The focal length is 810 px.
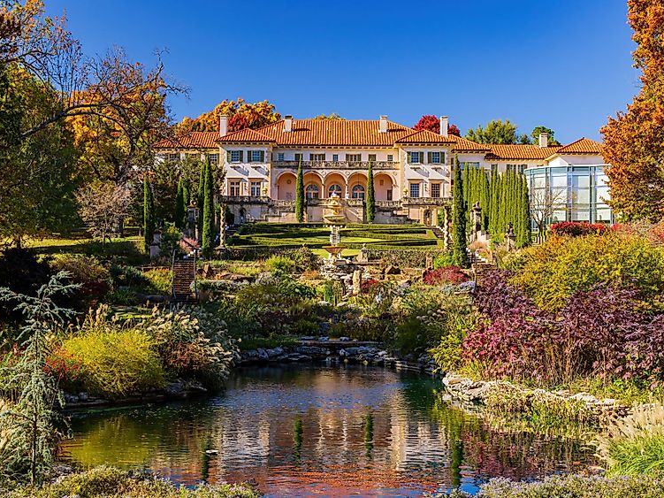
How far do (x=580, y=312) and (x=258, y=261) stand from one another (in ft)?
82.4

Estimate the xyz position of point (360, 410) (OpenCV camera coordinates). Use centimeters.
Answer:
(43, 244, 1215)

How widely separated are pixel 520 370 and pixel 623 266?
135 inches

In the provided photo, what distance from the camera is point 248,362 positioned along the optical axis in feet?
57.7

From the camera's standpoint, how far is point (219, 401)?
1283 centimetres

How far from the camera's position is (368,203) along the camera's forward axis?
5741 centimetres

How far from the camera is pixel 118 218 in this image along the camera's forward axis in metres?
40.6

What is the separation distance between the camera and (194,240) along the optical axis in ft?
134

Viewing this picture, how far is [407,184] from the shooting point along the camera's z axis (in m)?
62.3

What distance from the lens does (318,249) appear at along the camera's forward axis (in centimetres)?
4075

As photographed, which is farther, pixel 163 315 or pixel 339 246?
pixel 339 246

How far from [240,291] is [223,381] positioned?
10850mm

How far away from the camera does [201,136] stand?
6406 cm

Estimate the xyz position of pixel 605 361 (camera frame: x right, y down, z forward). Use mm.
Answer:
(4061, 1669, 11977)

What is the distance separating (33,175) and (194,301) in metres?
10.3

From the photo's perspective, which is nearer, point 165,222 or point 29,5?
point 29,5

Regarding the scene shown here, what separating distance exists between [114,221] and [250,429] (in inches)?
1148

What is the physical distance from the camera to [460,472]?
8.54 m

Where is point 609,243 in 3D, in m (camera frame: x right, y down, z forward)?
(5.39, -0.10, 15.63)

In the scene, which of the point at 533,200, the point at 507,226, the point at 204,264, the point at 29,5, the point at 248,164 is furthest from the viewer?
the point at 248,164

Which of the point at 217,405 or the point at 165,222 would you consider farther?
the point at 165,222

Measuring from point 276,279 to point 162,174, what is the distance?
885 inches

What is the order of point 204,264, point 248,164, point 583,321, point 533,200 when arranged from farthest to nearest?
1. point 248,164
2. point 533,200
3. point 204,264
4. point 583,321
